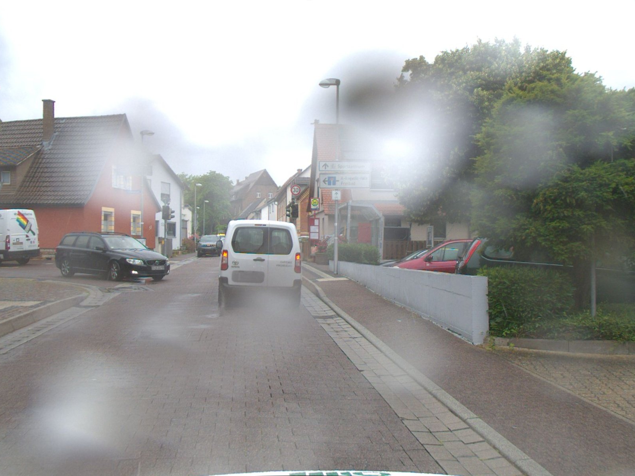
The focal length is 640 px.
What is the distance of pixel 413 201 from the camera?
25.3 m

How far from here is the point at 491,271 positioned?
909 cm

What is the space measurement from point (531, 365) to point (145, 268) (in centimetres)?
1431

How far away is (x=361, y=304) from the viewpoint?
13304mm

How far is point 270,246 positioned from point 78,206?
23.3 meters

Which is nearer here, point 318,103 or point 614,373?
point 614,373

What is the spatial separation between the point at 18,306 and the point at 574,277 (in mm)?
9366

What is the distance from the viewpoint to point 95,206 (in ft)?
112

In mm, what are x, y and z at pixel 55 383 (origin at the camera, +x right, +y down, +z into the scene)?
(-2637, 1399, 6426)

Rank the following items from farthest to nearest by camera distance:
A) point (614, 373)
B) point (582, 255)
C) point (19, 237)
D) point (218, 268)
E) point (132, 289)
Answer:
point (19, 237) > point (132, 289) > point (218, 268) > point (582, 255) > point (614, 373)

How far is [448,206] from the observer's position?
25.2m

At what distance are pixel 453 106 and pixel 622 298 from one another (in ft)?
47.2

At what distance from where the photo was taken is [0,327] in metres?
9.62

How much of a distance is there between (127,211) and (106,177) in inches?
110

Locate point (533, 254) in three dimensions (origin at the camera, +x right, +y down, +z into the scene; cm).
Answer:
(328, 24, 978)

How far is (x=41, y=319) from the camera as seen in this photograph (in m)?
11.3

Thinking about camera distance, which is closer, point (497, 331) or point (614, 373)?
point (614, 373)

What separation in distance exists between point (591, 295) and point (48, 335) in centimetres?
864

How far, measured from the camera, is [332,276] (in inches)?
822

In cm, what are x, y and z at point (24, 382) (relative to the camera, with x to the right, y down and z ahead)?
(-299, 141, 651)

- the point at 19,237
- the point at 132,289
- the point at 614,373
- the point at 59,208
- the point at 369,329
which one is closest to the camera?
the point at 614,373

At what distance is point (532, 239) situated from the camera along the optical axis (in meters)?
8.65

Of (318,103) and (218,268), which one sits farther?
(318,103)
